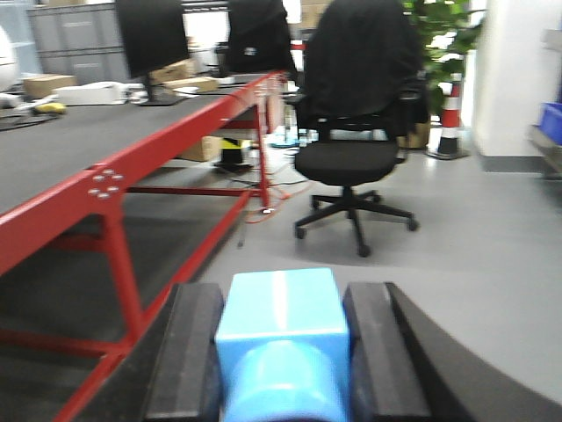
Q1. What's the distance to the point at (x=510, y=144) from the camera position?
A1. Depth: 2.69 meters.

Q2. Which has the larger depth value, the point at (x=505, y=275) or the point at (x=135, y=295)?
A2. The point at (x=505, y=275), it's more distant.

Q3. Which is farther from the spot the photo was taken from, the point at (x=113, y=237) or the point at (x=495, y=206)?
A3. The farther one is the point at (x=495, y=206).

